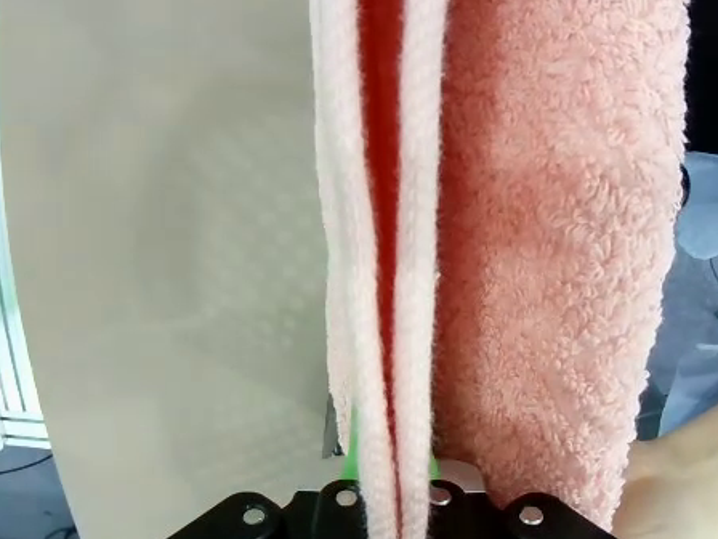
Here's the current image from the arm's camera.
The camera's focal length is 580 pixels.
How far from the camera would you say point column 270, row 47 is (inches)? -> 18.2
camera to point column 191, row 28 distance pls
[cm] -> 45.0
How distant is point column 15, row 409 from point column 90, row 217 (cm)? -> 39.5
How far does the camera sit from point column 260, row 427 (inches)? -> 22.4
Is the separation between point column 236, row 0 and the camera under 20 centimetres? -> No
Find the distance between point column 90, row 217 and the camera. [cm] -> 48.9
